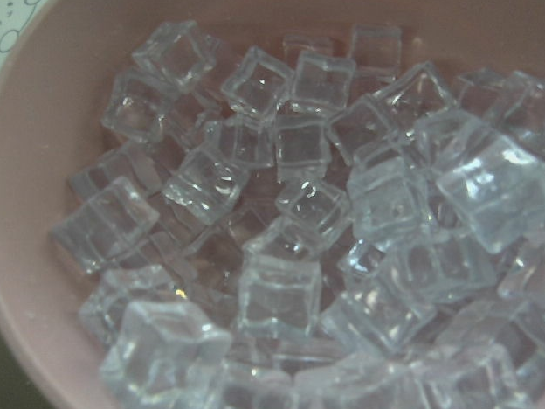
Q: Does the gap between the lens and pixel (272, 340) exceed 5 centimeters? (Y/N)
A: Y
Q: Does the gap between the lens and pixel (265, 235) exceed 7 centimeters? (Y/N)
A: Y
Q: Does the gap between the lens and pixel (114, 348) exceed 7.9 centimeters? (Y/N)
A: Y
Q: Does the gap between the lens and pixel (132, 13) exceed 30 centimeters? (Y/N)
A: N
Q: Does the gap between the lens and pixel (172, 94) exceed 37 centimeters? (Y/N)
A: N
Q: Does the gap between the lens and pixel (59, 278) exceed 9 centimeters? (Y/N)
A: Y
